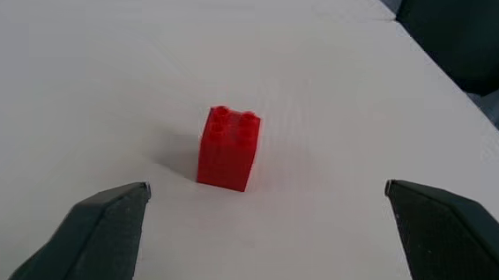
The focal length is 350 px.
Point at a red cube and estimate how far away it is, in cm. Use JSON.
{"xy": [228, 150], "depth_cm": 19.5}
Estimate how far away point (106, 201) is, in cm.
7.6
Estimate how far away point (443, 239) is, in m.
0.074
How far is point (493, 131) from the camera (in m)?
0.352
